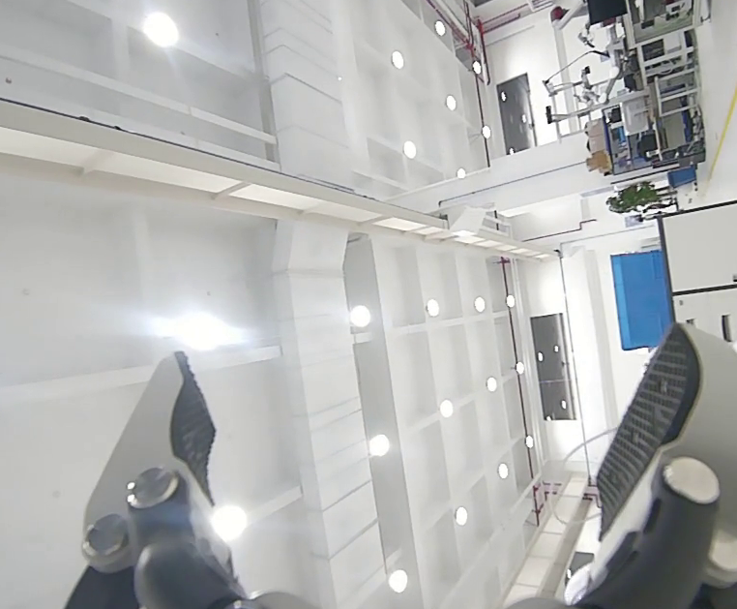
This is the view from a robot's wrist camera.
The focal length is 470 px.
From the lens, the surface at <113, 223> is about 3.783 meters away.
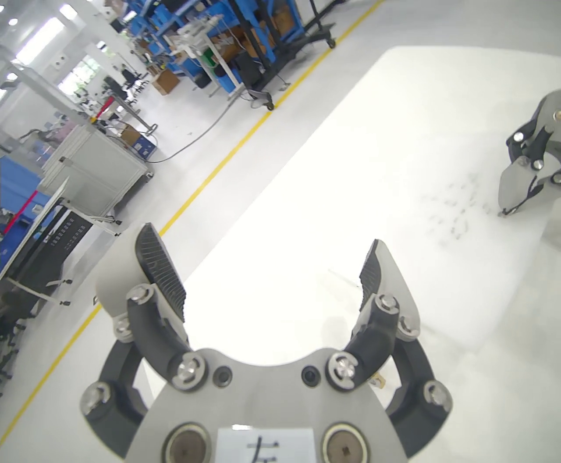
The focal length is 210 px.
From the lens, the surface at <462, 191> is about 0.297 meters away.
